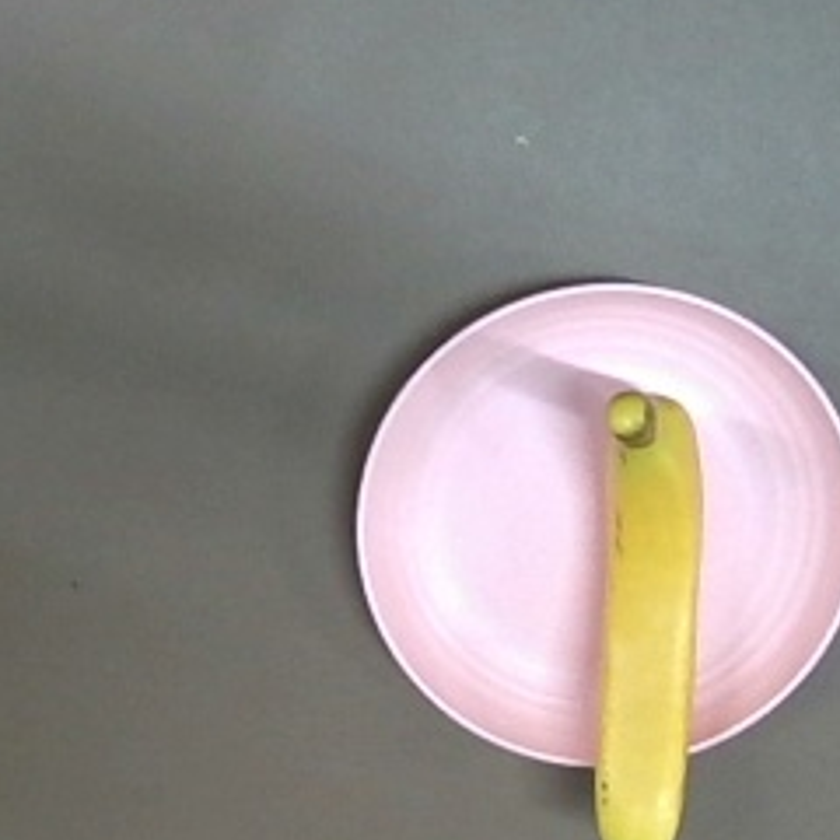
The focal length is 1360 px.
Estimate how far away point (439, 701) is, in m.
0.552
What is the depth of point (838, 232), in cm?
52.4
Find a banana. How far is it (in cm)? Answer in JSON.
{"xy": [652, 435], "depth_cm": 47.2}
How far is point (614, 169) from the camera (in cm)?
52.7
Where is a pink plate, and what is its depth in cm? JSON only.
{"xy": [481, 488], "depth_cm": 54.4}
